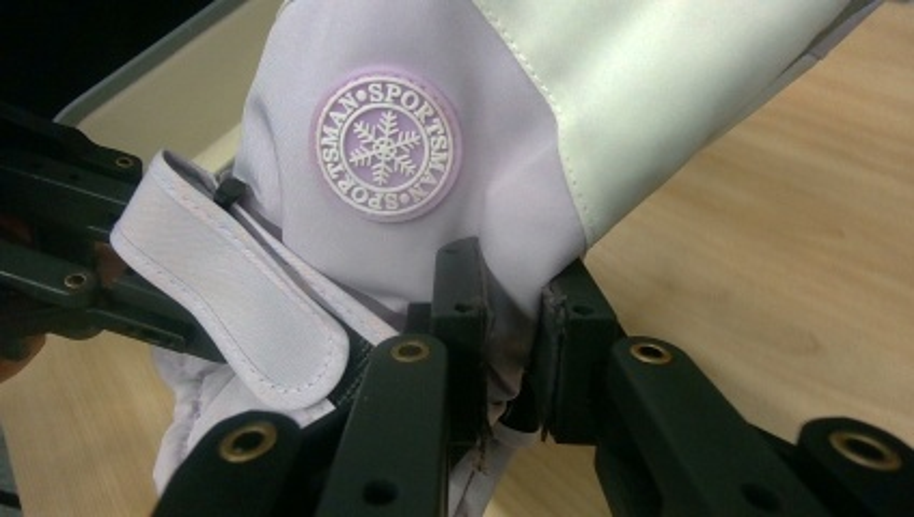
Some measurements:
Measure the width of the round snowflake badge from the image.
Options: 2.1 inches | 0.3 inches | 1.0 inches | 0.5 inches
1.0 inches
